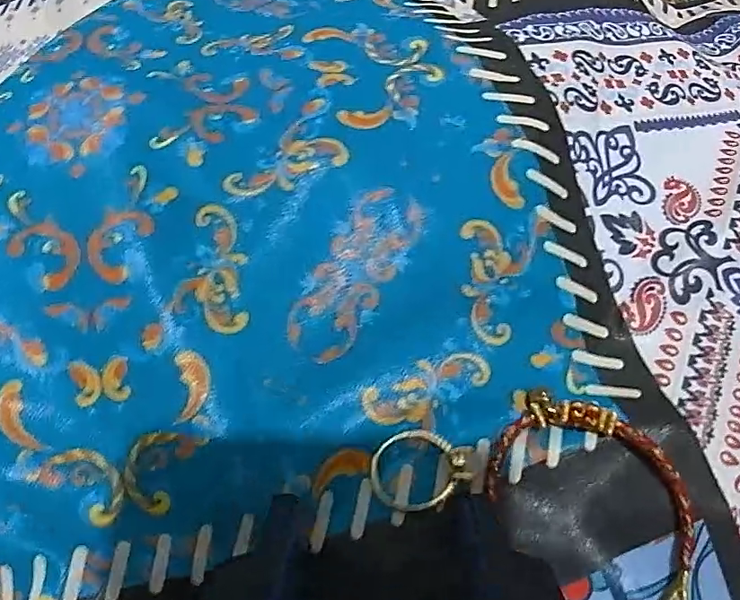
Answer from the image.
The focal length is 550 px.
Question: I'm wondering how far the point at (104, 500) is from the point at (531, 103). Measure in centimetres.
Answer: 15.5cm.

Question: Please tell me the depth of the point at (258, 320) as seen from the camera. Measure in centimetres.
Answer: 12.9cm.

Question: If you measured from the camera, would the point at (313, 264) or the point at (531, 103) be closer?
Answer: The point at (313, 264).

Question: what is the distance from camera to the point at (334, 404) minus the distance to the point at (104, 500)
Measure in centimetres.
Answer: 2.1cm.

